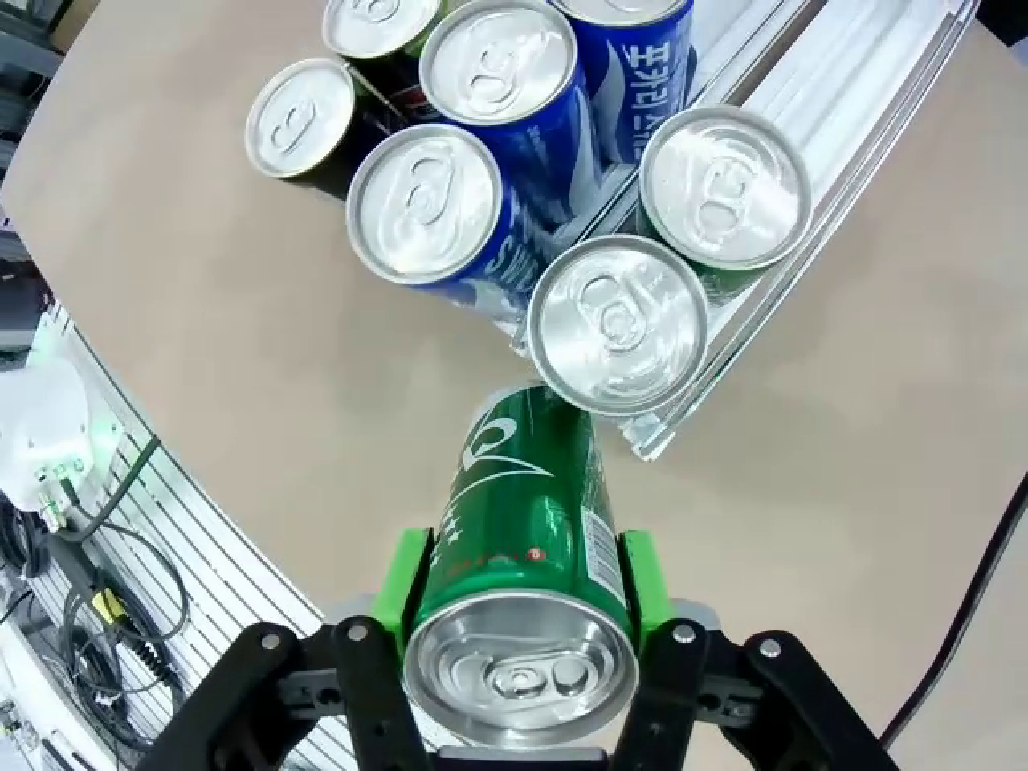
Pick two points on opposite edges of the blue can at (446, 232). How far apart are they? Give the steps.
True size ≈ 4.9 cm
Edges: (425, 289), (480, 141)
Apparent size = √((480 − 425)² + (289 − 141)²) = 158 px
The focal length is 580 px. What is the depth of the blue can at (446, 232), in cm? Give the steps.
Distance from the camera = focal length × true size / apparent size = 580 × 4.9 / 158 = 18.0 cm
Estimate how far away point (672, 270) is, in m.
0.15
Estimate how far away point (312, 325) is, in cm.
33.9
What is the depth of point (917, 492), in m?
0.27
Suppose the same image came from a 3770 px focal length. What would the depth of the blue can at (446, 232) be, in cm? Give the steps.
Distance from the camera = focal length × true size / apparent size = 3770 × 4.9 / 158 = 116.9 cm
